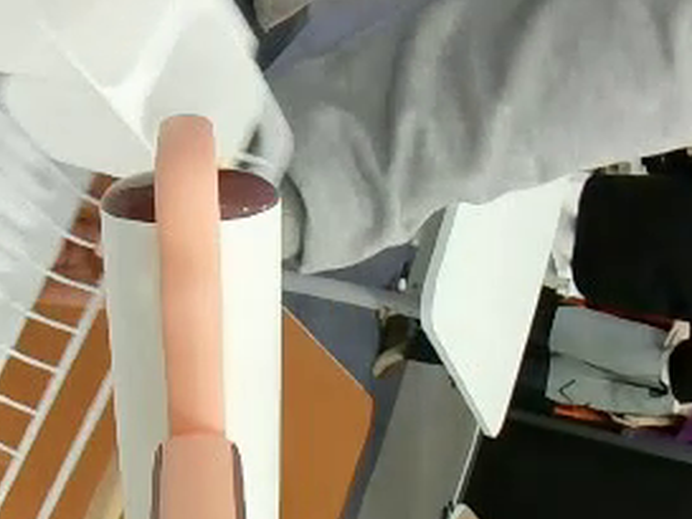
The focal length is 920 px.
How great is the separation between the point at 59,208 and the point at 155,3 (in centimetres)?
19.7

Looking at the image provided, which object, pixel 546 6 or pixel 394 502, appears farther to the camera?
pixel 394 502

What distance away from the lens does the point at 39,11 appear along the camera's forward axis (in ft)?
1.067

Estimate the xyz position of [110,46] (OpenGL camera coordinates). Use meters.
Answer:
(-0.095, 0.090, -0.366)

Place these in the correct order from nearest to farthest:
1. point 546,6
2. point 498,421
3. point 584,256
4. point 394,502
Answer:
point 546,6 < point 498,421 < point 584,256 < point 394,502

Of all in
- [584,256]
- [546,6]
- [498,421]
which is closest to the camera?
[546,6]

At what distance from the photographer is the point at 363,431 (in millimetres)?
1090

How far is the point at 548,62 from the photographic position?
1.696 feet

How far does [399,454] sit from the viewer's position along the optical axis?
12.748ft

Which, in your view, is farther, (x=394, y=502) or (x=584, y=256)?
(x=394, y=502)

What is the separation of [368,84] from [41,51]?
253 mm

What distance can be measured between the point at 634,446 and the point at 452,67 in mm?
4396

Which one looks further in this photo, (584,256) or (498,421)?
(584,256)

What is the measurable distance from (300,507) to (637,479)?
12.959 feet

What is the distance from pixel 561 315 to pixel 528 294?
174.6 cm

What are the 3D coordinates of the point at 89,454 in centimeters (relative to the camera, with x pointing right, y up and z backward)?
(-17.6, -13.4, -60.8)

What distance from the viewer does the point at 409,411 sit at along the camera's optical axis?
3.898m

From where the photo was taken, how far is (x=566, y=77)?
1.699 feet

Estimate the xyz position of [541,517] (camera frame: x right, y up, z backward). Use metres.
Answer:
(1.050, -1.317, -4.625)

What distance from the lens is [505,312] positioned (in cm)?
145.6

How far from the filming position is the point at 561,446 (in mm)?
4704

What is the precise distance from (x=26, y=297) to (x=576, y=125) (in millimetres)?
343

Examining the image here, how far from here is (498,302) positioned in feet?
4.607
